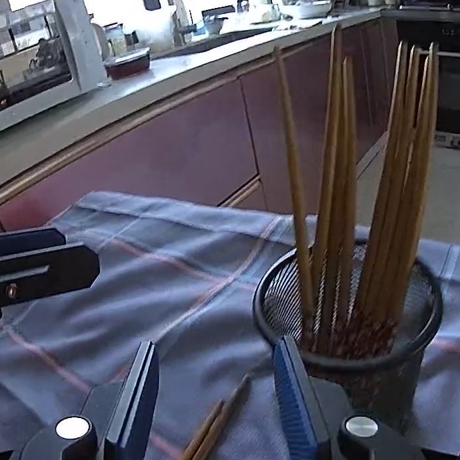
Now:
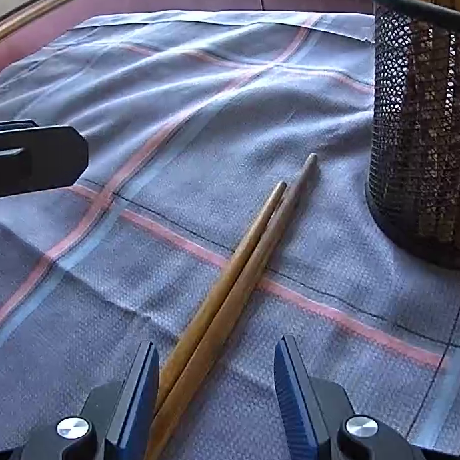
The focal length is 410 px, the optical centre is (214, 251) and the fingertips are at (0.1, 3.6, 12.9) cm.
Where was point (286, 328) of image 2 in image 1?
out of view
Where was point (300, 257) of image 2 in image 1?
[227, 455]
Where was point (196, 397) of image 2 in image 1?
out of view
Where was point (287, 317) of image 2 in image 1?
out of view
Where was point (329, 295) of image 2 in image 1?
out of view
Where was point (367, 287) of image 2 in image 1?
out of view
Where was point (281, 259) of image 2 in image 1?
[215, 455]
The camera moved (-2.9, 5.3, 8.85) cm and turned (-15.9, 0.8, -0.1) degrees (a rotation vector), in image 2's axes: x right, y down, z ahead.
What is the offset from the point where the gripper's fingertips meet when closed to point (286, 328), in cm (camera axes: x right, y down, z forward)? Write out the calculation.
Match in image 1: out of view, so can't triangulate
Depth ~ 13.8 cm
Right of the camera = (x - centre x) * depth / focal length = (286 - 214) * 13.8 / 410 = 2.4 cm
Down from the camera = (y - centre y) * depth / focal length = (328 - 251) * 13.8 / 410 = 2.6 cm
Offset = (right, down, depth) - fingertips = (2.4, 2.6, 13.8) - (0.1, 3.6, 12.9) = (2.3, -1.0, 0.9) cm
Would closing now pinch that exact spot? maybe
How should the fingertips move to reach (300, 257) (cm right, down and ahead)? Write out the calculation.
Match in image 1: (227, 455)
Lens distortion: large, but it has little effect on this depth
With the camera's turn undone = (227, 455) rotated by (15.9, -0.8, 0.1) degrees = (220, 327)
Disparity in x = 220 - 300 = -80 px
Pixels from centre = 220 - 214 = 6 px
Depth = (focal length * move right - pixels from centre * move ahead) / disparity = (410 * (-2.9) - 6 * 8.85) / (-80) = (-1189 - 53.1) / (-80) = -1242.1 / (-80) = 15.5 cm
Right of the camera = (x - centre x) * depth / focal length = (300 - 214) * 15.5 / 410 = 3.3 cm
Down from the camera = (y - centre y) * depth / focal length = (257 - 251) * 15.5 / 410 = 0.2 cm
Offset = (right, down, depth) - fingertips = (3.3, 0.2, 15.5) - (0.1, 3.6, 12.9) = (3.2, -3.4, 2.6) cm
Would closing now pinch that exact spot? no
